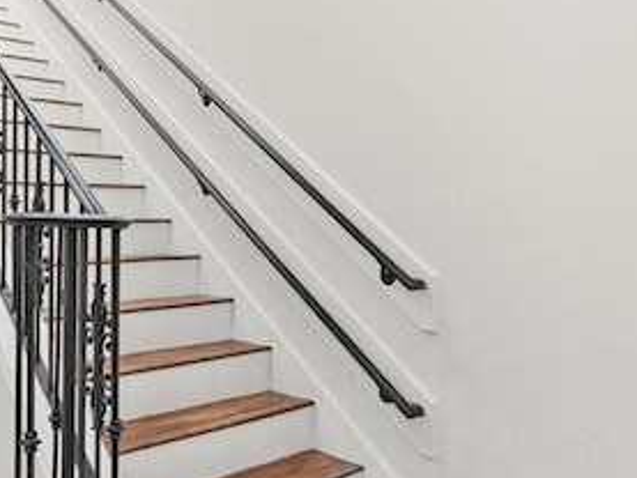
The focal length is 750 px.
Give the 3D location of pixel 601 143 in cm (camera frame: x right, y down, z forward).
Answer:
(72, -25, 206)

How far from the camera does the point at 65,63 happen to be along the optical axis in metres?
4.26

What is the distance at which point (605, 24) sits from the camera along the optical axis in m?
2.03

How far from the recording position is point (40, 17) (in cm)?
454

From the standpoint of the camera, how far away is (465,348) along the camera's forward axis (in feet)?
7.81

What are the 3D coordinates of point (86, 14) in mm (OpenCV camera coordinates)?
(-1360, -1310, 4170)

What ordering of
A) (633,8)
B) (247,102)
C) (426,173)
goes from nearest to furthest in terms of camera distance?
1. (633,8)
2. (426,173)
3. (247,102)

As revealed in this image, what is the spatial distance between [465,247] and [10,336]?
1.47m

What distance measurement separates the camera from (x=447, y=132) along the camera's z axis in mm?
2395

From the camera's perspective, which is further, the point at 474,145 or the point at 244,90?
the point at 244,90

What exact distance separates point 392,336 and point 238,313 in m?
0.82

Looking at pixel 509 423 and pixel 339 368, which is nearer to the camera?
pixel 509 423

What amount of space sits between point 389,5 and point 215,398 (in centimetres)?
154

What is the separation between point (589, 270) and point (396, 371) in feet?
2.42

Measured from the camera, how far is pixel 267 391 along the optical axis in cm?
297

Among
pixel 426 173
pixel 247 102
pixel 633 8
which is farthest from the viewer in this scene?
pixel 247 102

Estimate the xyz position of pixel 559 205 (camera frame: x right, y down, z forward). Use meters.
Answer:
(0.64, -0.09, 2.15)

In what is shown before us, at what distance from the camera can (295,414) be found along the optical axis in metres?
2.77

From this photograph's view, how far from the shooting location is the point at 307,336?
2.88 meters

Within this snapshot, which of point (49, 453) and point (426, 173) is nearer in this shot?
point (49, 453)

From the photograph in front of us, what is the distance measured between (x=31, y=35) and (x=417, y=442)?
359 centimetres

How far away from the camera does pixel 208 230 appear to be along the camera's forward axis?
3.31m

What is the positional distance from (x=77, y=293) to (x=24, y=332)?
23cm
